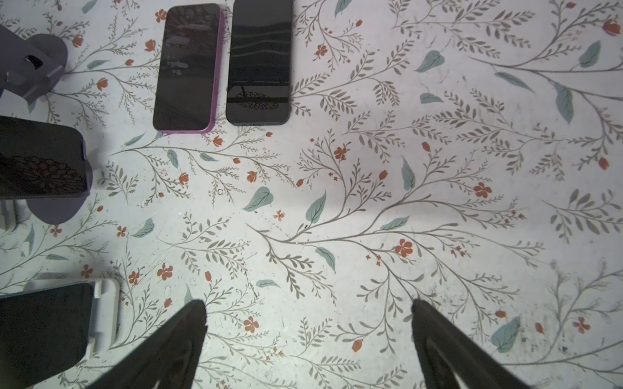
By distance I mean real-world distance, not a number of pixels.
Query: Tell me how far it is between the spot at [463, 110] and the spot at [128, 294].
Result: Approx. 390 millimetres.
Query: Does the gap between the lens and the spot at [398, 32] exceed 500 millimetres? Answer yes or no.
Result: No.
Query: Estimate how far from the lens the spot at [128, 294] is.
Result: Approx. 229 millimetres.
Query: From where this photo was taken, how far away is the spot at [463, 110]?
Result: Approx. 219 millimetres.
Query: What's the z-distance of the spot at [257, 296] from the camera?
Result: Approx. 215 millimetres.
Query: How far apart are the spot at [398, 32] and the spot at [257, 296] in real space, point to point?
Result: Approx. 298 millimetres.
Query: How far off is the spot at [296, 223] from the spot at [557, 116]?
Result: Approx. 271 millimetres.
